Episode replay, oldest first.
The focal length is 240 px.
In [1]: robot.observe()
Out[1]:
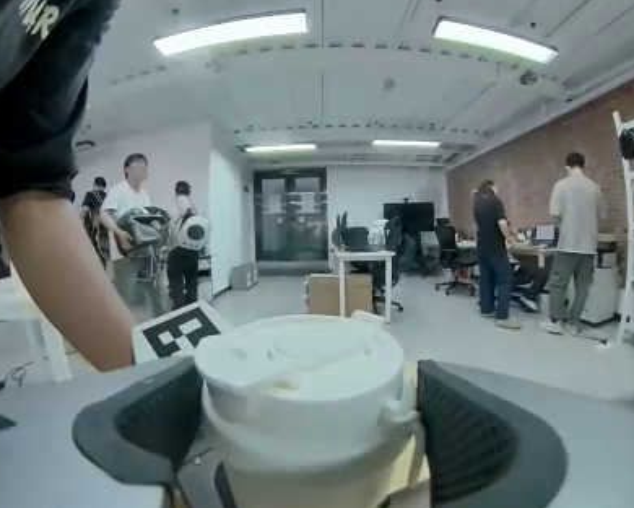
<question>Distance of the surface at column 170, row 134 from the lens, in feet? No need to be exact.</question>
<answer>11 feet</answer>
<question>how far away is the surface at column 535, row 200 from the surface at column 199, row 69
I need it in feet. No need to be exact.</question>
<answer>16 feet</answer>
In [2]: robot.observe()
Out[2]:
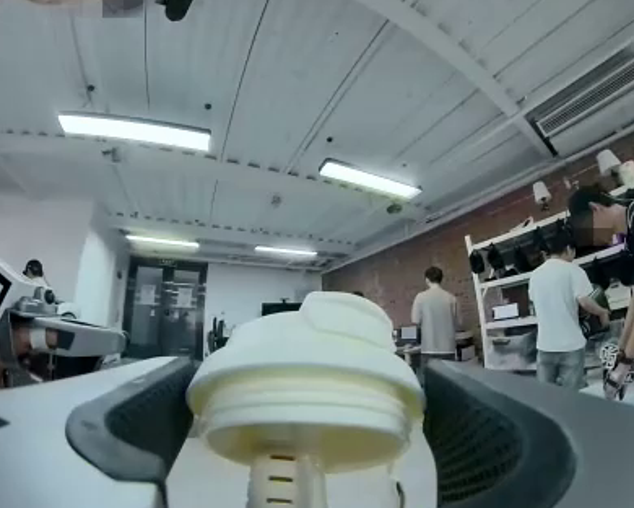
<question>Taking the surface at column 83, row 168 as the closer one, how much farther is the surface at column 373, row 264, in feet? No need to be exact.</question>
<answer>9 feet</answer>
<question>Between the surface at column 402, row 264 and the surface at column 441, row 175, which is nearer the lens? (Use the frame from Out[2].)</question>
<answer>the surface at column 441, row 175</answer>
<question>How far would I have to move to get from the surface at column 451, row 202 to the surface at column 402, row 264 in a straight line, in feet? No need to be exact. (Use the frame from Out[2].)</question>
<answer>4 feet</answer>
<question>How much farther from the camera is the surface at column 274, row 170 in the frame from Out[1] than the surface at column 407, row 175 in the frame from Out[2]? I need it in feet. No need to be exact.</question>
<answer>8 feet</answer>
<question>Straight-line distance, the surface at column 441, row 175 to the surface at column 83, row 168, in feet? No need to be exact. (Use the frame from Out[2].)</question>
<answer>15 feet</answer>
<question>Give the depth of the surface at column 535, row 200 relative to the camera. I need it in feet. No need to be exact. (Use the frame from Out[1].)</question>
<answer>10 feet</answer>
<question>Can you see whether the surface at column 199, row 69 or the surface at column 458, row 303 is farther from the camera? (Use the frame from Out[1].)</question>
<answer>the surface at column 458, row 303</answer>
